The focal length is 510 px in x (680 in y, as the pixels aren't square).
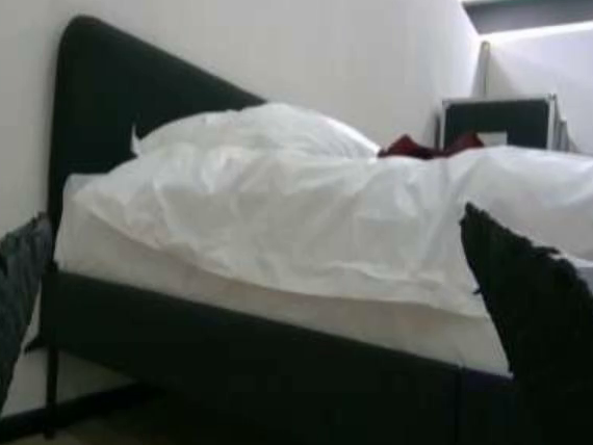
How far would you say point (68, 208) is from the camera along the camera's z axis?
112.5cm

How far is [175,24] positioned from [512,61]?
4.008m

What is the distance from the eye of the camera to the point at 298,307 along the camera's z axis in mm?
810

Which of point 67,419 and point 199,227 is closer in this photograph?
point 199,227

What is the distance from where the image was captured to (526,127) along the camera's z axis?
3.571m

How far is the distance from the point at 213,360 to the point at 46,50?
709mm

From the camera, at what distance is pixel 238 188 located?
2.982ft

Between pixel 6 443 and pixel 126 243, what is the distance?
0.484m

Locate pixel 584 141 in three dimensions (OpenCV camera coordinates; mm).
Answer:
(2302, -488, 4530)

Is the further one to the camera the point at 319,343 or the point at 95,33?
the point at 95,33

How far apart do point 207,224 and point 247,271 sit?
114mm

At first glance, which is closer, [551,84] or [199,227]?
[199,227]

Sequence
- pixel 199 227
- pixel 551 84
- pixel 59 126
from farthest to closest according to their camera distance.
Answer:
pixel 551 84, pixel 59 126, pixel 199 227

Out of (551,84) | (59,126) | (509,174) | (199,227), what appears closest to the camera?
(509,174)

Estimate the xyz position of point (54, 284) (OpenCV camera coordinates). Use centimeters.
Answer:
(-57.4, 11.0, 113.7)

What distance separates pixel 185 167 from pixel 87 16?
0.476 metres

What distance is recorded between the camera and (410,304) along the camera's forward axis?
0.729m

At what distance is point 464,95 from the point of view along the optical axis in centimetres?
458.4

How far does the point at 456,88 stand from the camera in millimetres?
4326

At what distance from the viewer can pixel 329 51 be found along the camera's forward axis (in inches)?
94.06

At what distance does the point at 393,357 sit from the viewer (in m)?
0.748

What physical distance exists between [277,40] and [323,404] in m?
1.411

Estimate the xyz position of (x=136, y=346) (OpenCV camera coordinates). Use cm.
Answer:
(-32.7, 19.2, 100.5)
